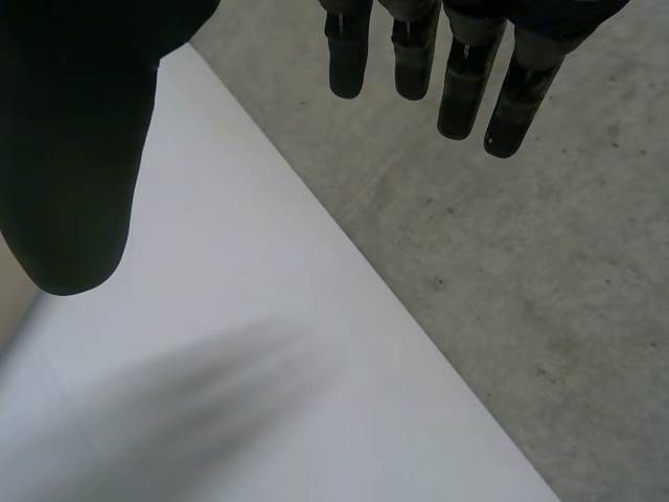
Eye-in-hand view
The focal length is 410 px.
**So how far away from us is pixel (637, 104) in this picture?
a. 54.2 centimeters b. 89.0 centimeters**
a.

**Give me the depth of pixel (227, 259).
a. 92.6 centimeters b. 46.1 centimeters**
b.

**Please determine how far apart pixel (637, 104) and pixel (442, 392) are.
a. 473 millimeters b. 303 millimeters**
a.

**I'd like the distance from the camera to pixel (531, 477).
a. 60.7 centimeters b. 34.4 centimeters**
a.

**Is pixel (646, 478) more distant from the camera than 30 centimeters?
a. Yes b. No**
a.

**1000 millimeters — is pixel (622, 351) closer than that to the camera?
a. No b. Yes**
b.

